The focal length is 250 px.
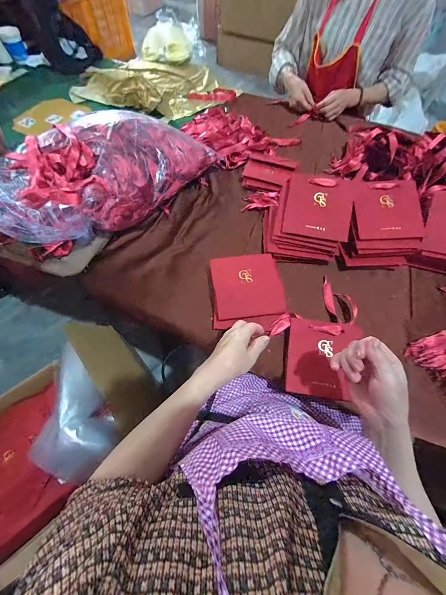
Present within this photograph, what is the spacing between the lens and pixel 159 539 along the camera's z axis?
0.544 ft

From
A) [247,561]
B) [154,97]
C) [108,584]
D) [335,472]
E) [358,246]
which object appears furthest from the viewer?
[154,97]

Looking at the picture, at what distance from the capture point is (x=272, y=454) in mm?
238

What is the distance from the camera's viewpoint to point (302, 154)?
32.35 inches

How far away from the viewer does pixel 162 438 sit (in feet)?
1.08

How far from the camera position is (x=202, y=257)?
60.5 centimetres

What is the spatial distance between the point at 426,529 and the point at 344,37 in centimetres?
123.4

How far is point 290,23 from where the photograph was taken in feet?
2.92

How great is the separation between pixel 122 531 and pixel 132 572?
0.068 ft

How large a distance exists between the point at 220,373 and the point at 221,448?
0.408 ft

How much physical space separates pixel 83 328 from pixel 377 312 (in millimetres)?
725

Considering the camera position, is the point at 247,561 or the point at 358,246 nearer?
the point at 247,561

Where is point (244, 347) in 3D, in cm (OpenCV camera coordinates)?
(3.3, 7.7, 38.2)

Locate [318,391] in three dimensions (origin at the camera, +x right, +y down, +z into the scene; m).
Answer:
(0.175, 0.172, 0.451)

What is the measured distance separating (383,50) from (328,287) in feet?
2.88

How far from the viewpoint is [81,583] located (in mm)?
129

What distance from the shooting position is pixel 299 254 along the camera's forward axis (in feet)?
1.85

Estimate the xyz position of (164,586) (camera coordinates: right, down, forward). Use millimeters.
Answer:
(-33, 163, 139)

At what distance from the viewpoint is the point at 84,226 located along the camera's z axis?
53.2 cm

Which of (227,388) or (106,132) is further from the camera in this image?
(106,132)

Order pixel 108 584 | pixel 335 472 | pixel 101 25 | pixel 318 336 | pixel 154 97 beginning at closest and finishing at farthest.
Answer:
pixel 108 584 → pixel 335 472 → pixel 318 336 → pixel 154 97 → pixel 101 25

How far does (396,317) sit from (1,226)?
0.81 meters

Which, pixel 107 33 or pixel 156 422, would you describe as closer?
pixel 156 422
